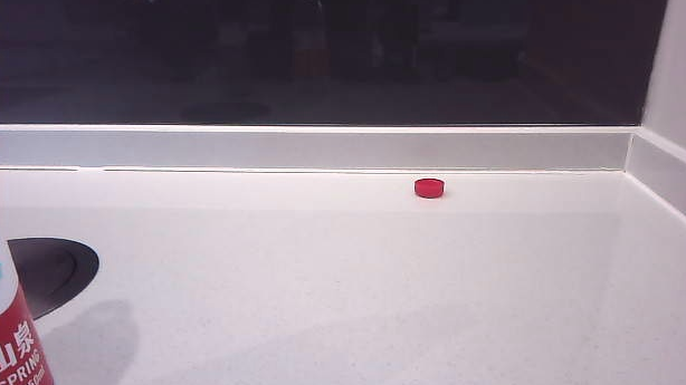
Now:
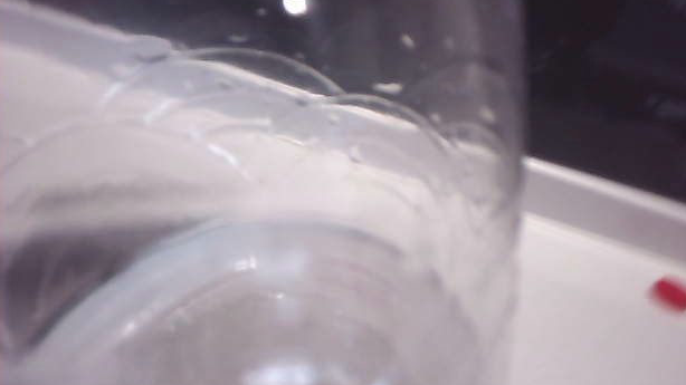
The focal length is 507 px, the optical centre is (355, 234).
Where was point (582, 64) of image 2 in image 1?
[322, 36]
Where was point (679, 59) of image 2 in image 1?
[388, 10]
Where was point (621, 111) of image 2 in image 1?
[366, 62]
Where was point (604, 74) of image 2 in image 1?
[341, 38]
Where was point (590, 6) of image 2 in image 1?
out of view
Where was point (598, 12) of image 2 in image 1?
out of view
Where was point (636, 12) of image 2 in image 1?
out of view
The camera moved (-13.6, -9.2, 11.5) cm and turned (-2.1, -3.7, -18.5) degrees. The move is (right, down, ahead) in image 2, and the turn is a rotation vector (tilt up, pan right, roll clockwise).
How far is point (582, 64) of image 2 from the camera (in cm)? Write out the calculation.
Same point in image 1: (322, 36)
Lens distortion: small
Without the rotation = (322, 36) rotated by (2.1, 3.7, 18.5) degrees = (423, 19)
Disparity in x = 423 - 582 = -159 px
Pixels from centre = 423 - 355 = 68 px
Depth = (focal length * move right - pixels from centre * move ahead) / disparity = (507 * (-13.6) - 68 * 11.5) / (-159) = (-6895.2 - 782) / (-159) = -7677.2 / (-159) = 48.3 cm
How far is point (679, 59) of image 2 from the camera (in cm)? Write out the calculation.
Same point in image 1: (388, 10)
Lens distortion: small
Without the rotation = (388, 10) rotated by (2.1, 3.7, 18.5) degrees = (496, 13)
Disparity in x = 496 - 679 = -183 px
Pixels from centre = 496 - 355 = 141 px
Depth = (focal length * move right - pixels from centre * move ahead) / disparity = (507 * (-13.6) - 141 * 11.5) / (-183) = (-6895.2 - 1621.5) / (-183) = -8516.7 / (-183) = 46.5 cm
